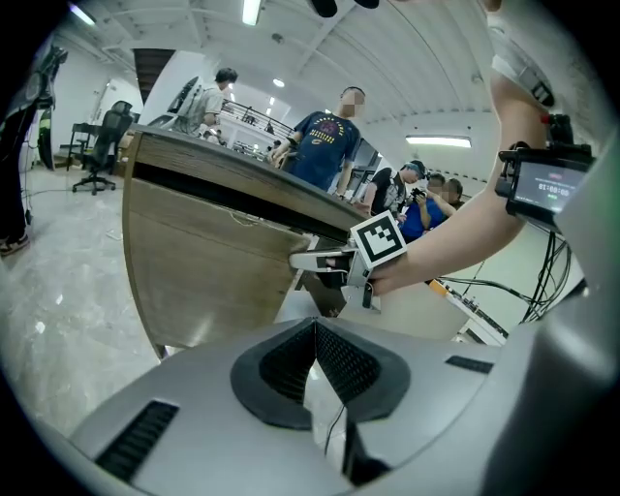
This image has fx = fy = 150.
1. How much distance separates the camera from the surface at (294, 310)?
70.8 cm
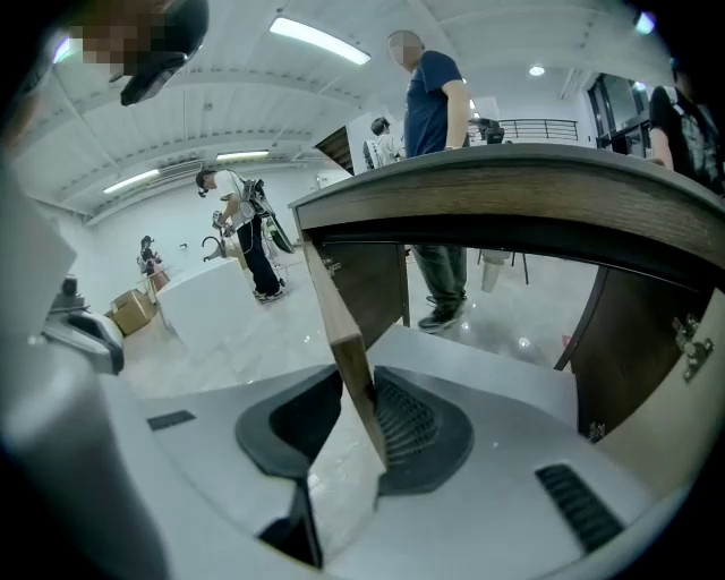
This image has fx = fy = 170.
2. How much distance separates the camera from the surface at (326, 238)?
35.8 cm
